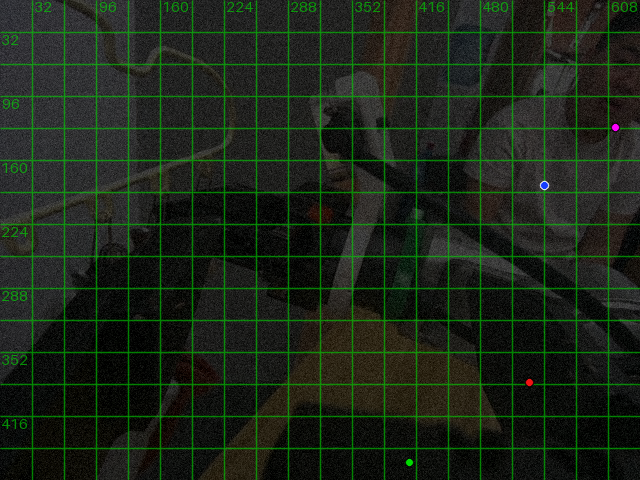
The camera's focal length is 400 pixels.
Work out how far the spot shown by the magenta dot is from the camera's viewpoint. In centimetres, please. Approximately 81.5 cm.
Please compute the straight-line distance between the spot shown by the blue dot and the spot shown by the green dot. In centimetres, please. Approximately 102.7 cm.
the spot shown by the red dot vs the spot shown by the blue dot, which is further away The spot shown by the blue dot.
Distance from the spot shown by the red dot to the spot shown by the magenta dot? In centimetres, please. Approximately 97.3 cm.
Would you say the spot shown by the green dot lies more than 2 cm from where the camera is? Yes.
